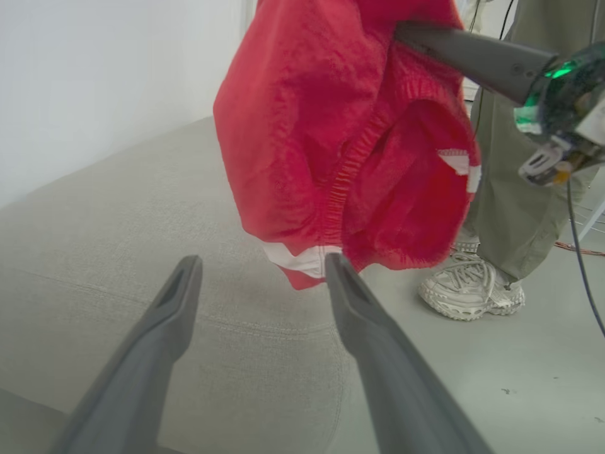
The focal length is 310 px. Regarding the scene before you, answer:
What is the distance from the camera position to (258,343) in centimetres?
30.0

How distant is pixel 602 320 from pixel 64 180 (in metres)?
1.378

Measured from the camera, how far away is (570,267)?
1.144 m

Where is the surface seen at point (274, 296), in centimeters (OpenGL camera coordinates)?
(-3.0, -7.4, -32.7)

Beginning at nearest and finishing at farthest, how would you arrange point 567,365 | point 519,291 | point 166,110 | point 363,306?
point 363,306, point 567,365, point 519,291, point 166,110

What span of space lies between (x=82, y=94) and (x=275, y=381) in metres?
0.753

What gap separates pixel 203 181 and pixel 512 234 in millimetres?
647

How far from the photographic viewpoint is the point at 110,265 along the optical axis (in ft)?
1.067

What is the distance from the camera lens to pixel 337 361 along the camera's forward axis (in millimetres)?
319

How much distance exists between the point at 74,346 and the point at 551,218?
0.828 metres

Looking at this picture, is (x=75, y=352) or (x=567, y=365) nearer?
(x=75, y=352)

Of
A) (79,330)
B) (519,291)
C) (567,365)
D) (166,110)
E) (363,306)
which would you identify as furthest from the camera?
(166,110)

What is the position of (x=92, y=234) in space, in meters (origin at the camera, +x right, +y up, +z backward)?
(-0.259, -0.009, -0.353)

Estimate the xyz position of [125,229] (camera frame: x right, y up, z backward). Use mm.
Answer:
(-223, -3, -366)

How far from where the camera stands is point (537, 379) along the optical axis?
0.699 m

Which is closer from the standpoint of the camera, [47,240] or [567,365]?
[47,240]

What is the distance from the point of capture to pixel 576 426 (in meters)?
0.607

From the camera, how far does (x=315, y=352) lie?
309 mm

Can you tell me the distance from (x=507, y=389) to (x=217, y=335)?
26.82 inches

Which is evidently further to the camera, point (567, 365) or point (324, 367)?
point (567, 365)

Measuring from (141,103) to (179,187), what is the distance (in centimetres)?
57.2

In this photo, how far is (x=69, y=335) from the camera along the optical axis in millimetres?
306

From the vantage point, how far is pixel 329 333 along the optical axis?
32.1cm
